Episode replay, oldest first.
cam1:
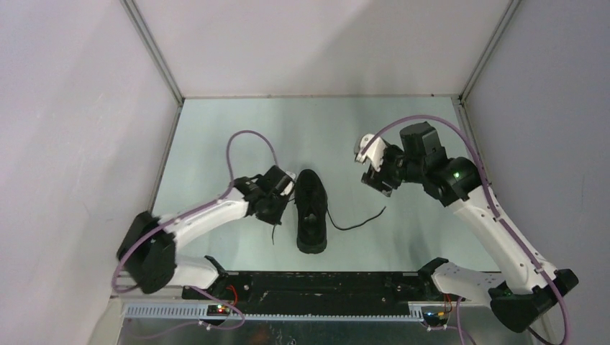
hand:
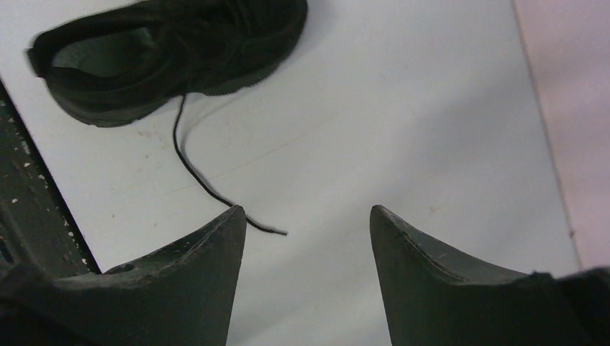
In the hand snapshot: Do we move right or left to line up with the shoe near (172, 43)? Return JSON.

{"value": "left"}

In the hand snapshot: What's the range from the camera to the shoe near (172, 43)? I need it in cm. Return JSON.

{"value_cm": 26.9}

